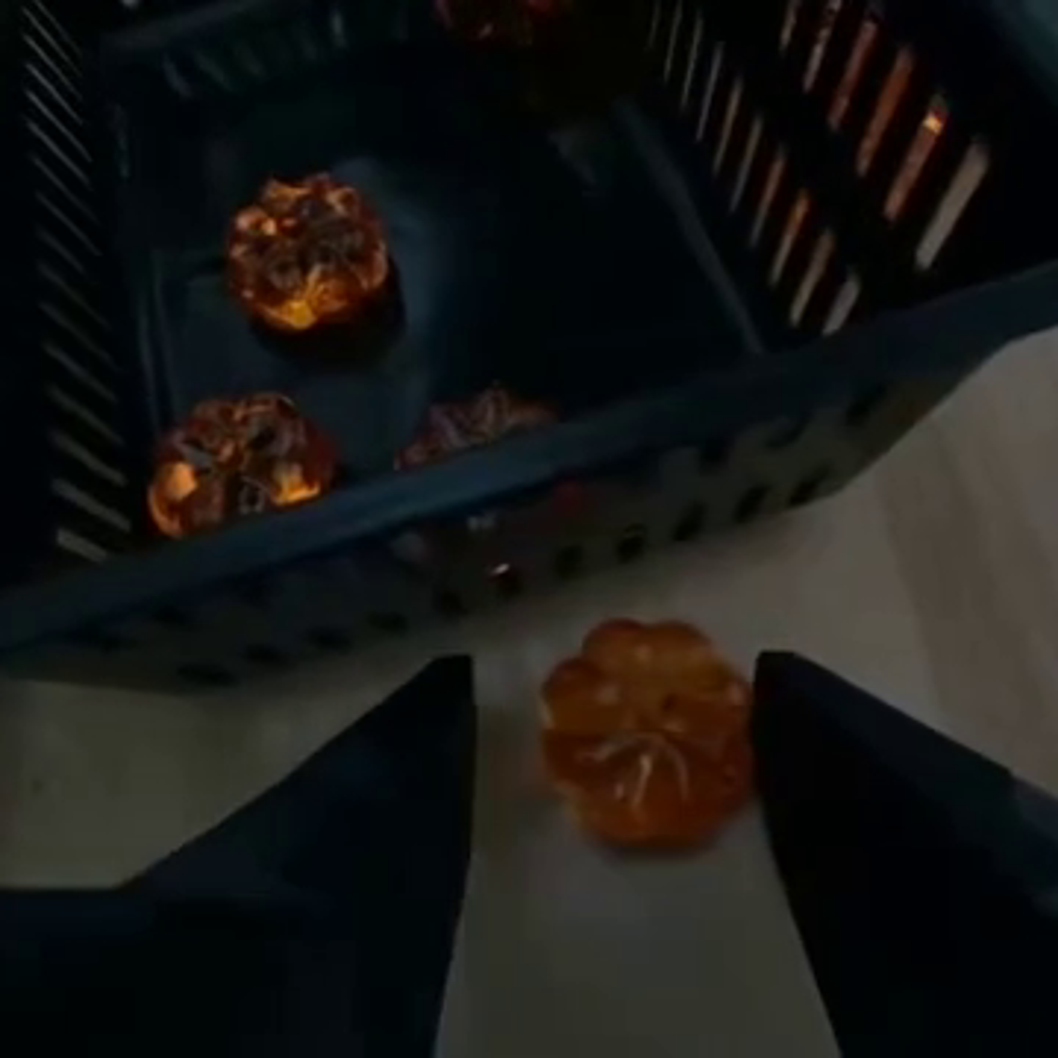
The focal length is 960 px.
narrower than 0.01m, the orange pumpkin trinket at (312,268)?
No.
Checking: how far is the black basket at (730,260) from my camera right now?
0.133m.
